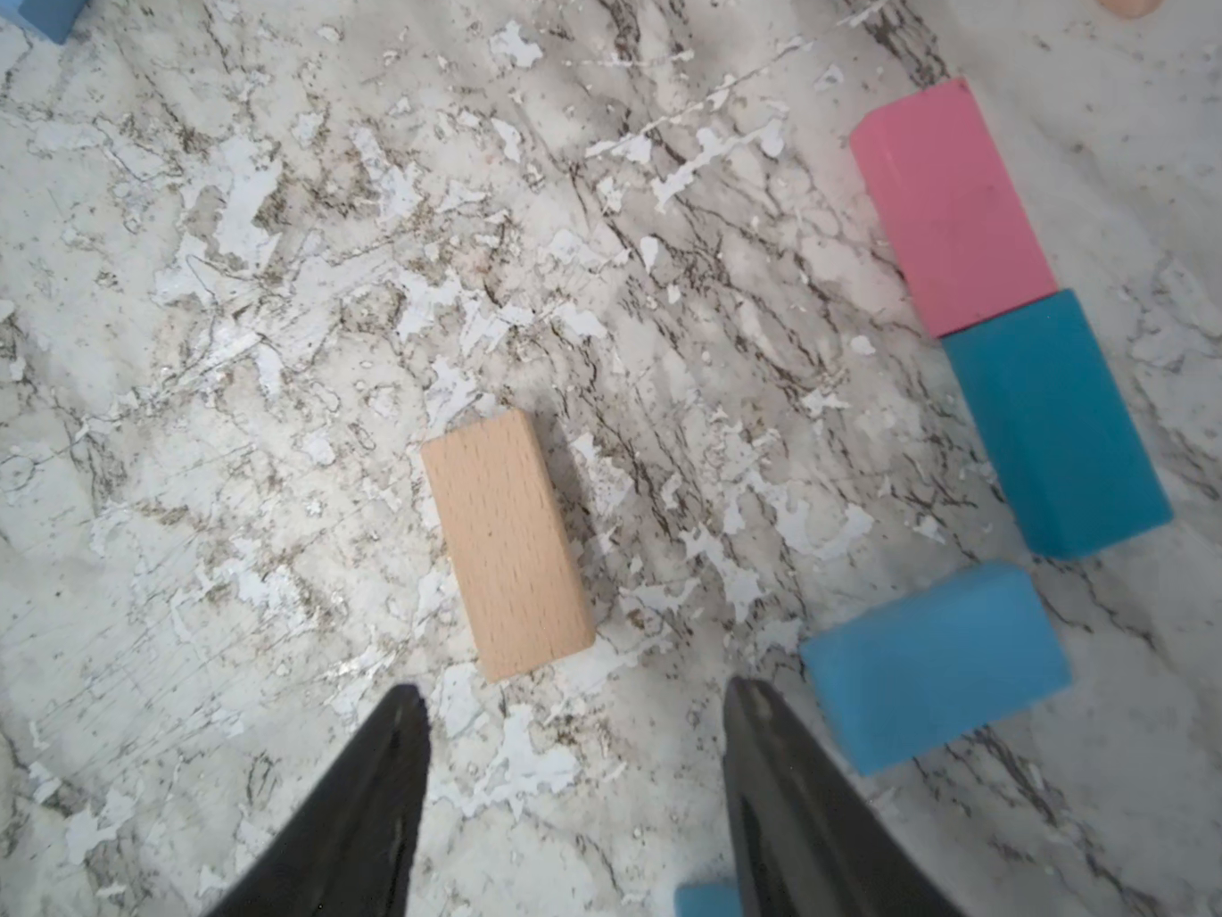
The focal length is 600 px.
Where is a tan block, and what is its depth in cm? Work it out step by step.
Position in the image: (506, 539)
Opposite edges: (451, 560), (565, 528)
Size in pixels = sqrt((565 - 451)^2 + (560 - 528)^2) = 118 px
Real size: about 3.0 cm
Distance = focal length * real size / size in pixels = 600 * 3.0 / 118 = 15.3 cm
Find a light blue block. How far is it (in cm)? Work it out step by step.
Position in the image: (933, 664)
Opposite edges: (824, 714), (1046, 615)
Size in pixels = sqrt((1046 - 824)^2 + (714 - 615)^2) = 243 px
Real size: about 5.9 cm
Distance = focal length * real size / size in pixels = 600 * 5.9 / 243 = 14.6 cm
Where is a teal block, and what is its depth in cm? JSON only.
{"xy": [1054, 424], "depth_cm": 15.4}
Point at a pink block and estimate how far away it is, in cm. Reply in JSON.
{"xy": [947, 205], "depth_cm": 16.1}
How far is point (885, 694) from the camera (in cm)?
14.8
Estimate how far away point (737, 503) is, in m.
0.167
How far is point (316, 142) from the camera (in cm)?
18.2
